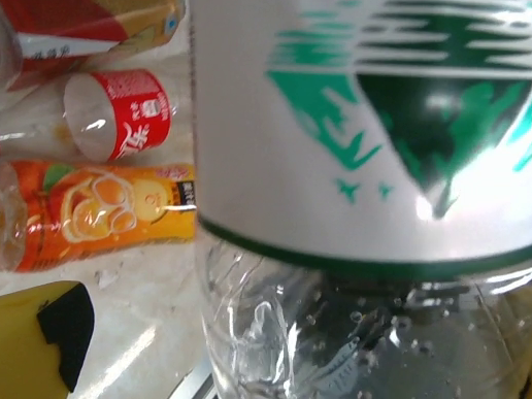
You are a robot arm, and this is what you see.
(1) How much should the hand move up or down, in its own frame, to line up with the bottle near <378, 112> in centimetres?
Solution: 5.6 centimetres up
(2) In this picture, how far from the camera is the bottle near <378, 112> in centimetres?
Solution: 4.6 centimetres
(3) How far should you strafe to line up with the bottle near <378, 112> in centimetres?
Solution: 1.0 centimetres to the right
